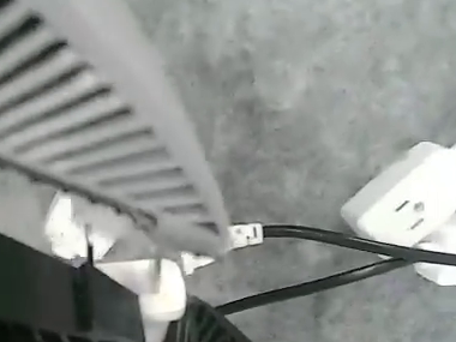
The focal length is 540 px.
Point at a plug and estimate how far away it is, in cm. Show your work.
Pixel: (415, 195)
Opposite edges: (390, 164), (440, 224)
Size in the image = sqrt((440 - 390)^2 + (224 - 164)^2) = 78 px
Actual size ≈ 3.4 cm
Depth = focal length * actual size / size in the image = 540 * 3.4 / 78 = 23.5 cm
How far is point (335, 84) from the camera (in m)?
0.233
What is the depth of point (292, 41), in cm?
22.5
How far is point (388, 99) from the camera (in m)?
0.239
